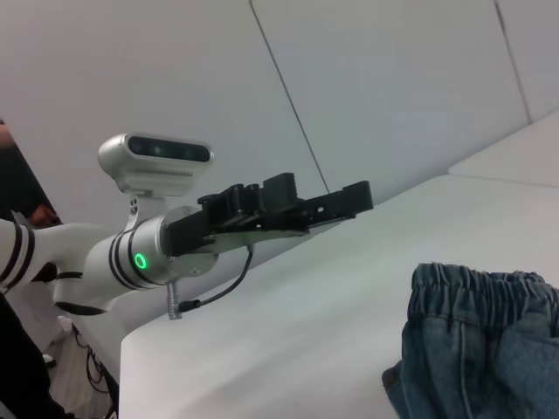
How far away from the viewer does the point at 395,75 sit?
0.89 meters

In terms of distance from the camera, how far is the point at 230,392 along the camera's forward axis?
0.54 m

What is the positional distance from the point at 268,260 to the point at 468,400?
0.56 m

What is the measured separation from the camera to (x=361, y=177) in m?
0.91

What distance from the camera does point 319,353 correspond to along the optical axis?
0.54m

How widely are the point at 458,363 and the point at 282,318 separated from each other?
0.33 metres

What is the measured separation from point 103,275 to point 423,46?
66.5cm

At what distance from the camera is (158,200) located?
0.48 m

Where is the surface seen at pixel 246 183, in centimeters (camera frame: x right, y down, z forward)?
(-6.2, -4.5, 86.4)

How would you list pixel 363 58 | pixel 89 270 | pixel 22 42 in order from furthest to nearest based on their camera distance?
pixel 363 58 > pixel 22 42 > pixel 89 270

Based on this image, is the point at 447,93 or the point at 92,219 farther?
the point at 447,93

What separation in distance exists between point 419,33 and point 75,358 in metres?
2.15

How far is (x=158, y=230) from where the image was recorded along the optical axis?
1.332ft

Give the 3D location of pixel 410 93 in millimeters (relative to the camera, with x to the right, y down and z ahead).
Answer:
(214, -199, 898)

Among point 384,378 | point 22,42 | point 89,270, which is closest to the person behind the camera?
point 384,378

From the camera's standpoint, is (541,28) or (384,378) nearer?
(384,378)

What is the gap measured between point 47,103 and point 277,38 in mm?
352

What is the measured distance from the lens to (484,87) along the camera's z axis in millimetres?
929

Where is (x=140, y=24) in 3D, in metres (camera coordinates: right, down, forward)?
(-0.209, -0.271, 0.774)

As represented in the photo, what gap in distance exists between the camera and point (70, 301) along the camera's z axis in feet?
1.58

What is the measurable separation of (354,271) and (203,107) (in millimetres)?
349

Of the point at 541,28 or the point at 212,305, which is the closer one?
the point at 212,305

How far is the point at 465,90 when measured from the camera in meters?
0.92
